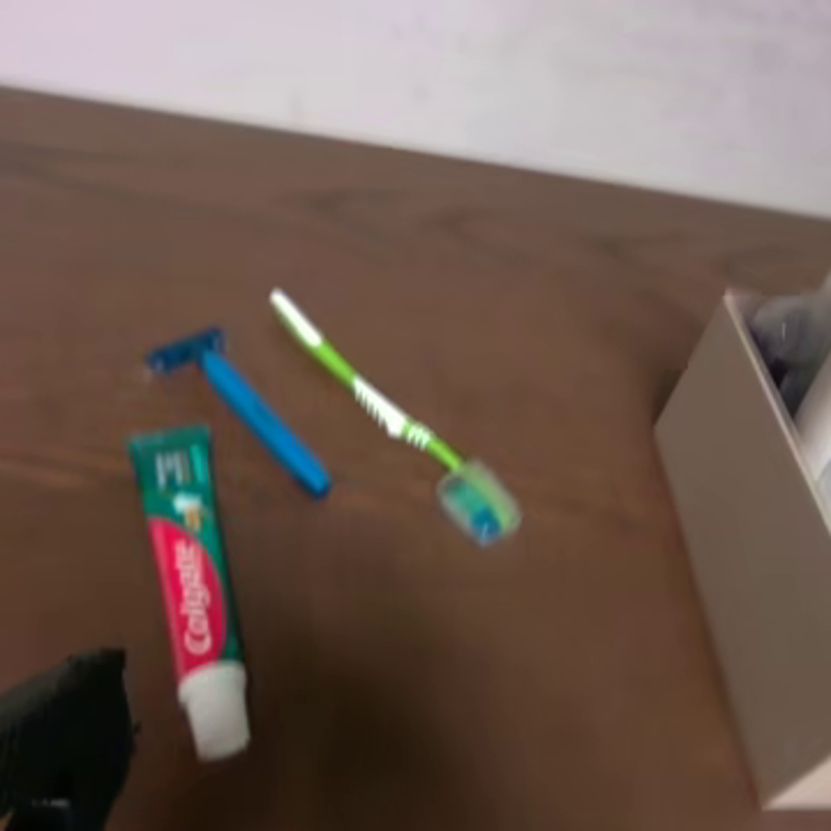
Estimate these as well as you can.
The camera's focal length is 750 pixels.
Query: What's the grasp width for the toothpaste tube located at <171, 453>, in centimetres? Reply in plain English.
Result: The estimated width of the toothpaste tube located at <171, 453> is 2.2 cm.
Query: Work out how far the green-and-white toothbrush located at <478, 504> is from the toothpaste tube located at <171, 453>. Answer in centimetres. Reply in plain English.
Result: The actual distance between the green-and-white toothbrush located at <478, 504> and the toothpaste tube located at <171, 453> is close to 13.2 cm.
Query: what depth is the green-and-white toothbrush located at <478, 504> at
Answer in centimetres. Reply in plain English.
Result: From where the picture was taken, the green-and-white toothbrush located at <478, 504> is about 32.6 cm away.
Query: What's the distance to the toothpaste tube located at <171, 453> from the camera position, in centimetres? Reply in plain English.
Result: From the viewpoint of this photo, the toothpaste tube located at <171, 453> is 31.6 cm away.
